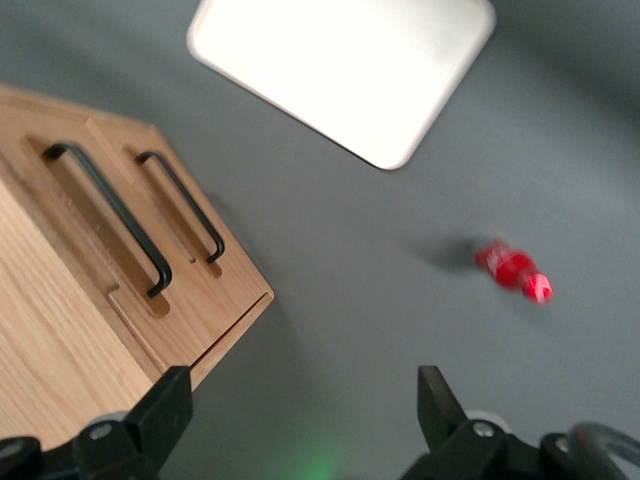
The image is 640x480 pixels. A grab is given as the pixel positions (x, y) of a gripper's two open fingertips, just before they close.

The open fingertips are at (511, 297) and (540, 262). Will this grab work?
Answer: Yes

